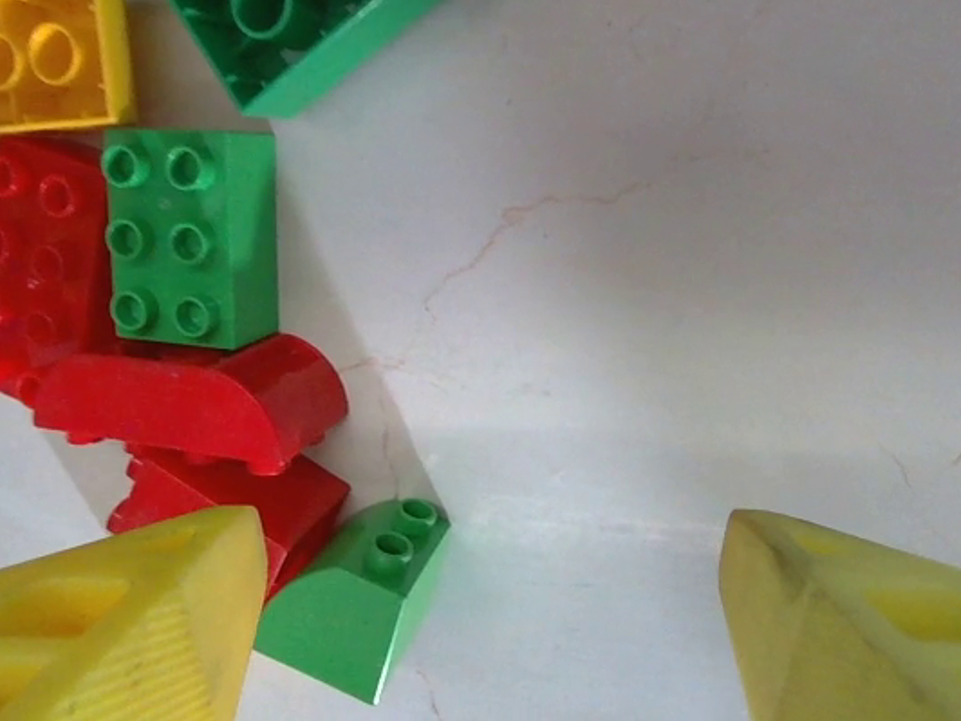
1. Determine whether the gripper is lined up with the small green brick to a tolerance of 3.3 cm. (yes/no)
no
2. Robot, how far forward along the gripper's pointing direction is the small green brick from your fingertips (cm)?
3.2
